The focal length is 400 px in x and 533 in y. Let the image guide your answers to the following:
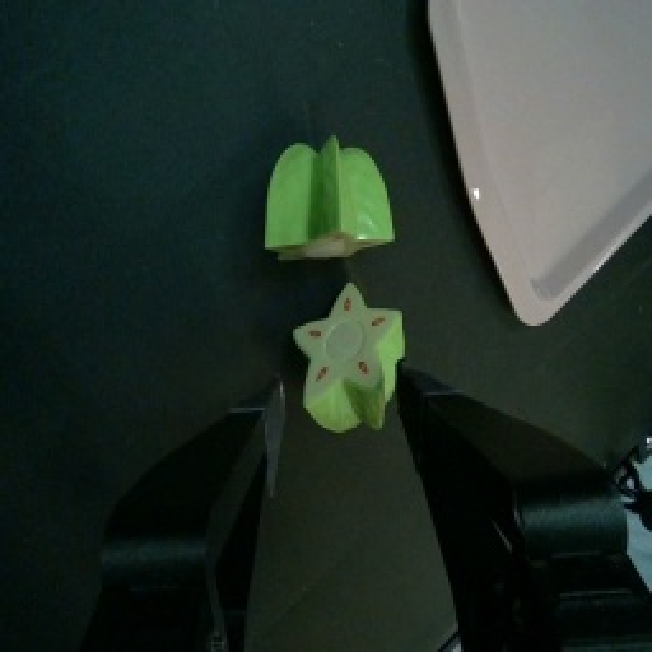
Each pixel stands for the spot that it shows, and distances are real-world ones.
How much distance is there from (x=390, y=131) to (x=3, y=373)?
0.553 ft

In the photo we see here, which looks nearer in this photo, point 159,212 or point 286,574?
point 159,212

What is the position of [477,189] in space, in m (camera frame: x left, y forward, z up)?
(-0.072, 0.190, 0.050)

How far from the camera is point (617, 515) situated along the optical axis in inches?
2.85

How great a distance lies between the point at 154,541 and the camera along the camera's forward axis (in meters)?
0.070

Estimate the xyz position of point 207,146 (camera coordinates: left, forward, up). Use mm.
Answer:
(46, 151, 52)

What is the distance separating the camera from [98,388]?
0.514 ft

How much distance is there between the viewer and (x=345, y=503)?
0.699ft

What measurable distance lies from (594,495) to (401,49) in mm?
149

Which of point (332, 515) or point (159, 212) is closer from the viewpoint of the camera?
point (159, 212)

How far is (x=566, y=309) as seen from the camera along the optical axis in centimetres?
23.5

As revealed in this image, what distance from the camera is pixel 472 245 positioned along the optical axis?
0.666 feet

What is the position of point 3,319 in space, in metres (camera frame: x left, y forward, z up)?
(0.116, 0.141, 0.003)

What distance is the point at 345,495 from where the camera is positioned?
0.212 meters

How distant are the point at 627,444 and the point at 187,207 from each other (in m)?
0.321

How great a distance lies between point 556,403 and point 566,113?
0.427 feet

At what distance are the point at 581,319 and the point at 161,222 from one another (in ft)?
0.781

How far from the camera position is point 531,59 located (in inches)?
7.56

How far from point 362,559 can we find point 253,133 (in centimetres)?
17.8

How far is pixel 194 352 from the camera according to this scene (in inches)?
6.56

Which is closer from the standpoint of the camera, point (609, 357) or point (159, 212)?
point (159, 212)
